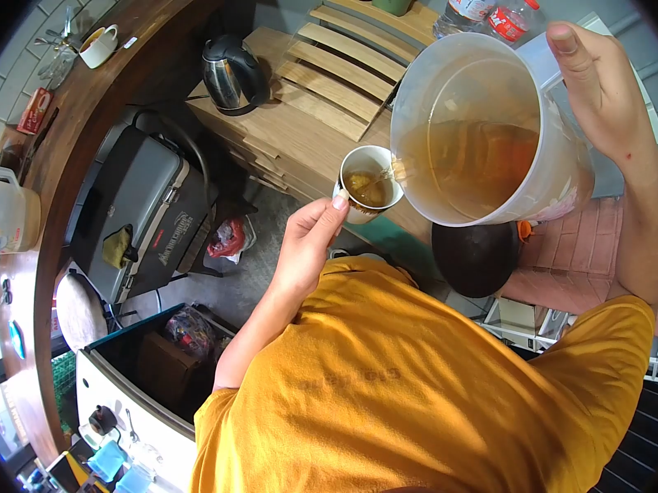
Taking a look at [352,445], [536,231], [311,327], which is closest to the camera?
[352,445]

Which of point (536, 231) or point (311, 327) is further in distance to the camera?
point (536, 231)

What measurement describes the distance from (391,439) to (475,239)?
675 mm

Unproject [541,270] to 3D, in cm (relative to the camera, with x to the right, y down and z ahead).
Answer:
(64.2, 6.5, 56.1)

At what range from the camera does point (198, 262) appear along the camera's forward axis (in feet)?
3.244

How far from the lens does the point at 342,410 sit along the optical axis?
6.32 inches

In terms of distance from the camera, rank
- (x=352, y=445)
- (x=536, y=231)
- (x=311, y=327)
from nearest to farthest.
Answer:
(x=352, y=445) → (x=311, y=327) → (x=536, y=231)

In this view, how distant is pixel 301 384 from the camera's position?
0.193 m

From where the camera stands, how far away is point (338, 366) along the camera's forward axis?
0.672 ft

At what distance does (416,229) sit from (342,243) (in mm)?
815

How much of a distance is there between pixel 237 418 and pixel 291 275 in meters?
0.156

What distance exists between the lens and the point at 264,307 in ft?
0.927

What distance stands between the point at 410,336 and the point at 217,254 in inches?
43.66

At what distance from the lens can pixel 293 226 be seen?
0.273 m

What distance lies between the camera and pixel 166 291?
1409 mm

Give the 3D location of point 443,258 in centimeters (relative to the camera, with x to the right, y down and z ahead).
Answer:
(31.3, 3.2, 64.3)

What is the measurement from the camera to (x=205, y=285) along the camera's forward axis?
134.1 cm

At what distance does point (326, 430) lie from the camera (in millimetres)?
148

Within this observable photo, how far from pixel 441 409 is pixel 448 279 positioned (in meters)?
0.555

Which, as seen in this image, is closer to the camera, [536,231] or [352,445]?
[352,445]

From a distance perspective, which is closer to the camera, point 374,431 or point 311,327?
point 374,431

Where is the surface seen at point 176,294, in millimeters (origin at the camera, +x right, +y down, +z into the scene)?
(-979, 302, 1388)

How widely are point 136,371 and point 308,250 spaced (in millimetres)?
1124
